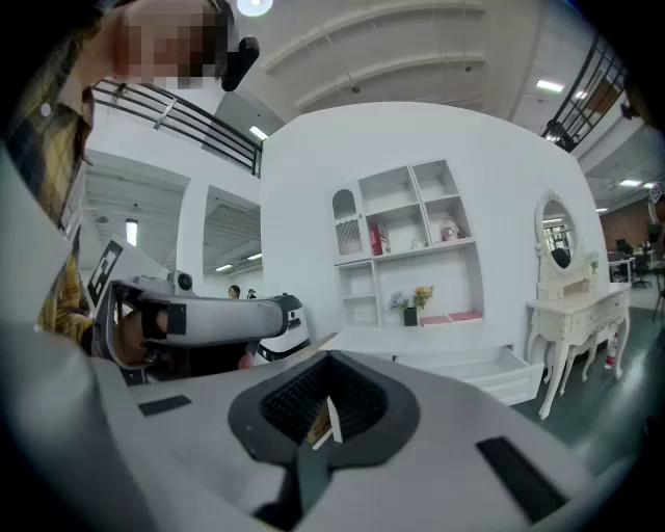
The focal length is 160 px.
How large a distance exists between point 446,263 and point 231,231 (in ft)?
11.577

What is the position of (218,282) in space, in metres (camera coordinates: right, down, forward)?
(-4.044, 0.416, 4.875)

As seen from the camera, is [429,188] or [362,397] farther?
[429,188]

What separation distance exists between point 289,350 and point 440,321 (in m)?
1.071

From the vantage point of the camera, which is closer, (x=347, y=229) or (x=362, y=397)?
(x=362, y=397)

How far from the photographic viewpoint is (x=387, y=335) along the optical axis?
0.899m

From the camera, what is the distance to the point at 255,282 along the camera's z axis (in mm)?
4487

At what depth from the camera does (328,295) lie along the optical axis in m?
1.431

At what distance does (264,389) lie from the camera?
55mm

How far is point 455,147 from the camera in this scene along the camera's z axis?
0.963 m

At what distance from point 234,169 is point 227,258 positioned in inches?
134.21

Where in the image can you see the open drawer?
(500, 371)

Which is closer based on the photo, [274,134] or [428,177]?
[428,177]

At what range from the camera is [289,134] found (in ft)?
5.962

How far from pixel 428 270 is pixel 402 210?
0.496 metres

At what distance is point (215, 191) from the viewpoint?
1.483 metres

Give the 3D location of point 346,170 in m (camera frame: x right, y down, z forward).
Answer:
(0.137, -0.983, 1.400)

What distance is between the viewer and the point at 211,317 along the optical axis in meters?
0.065
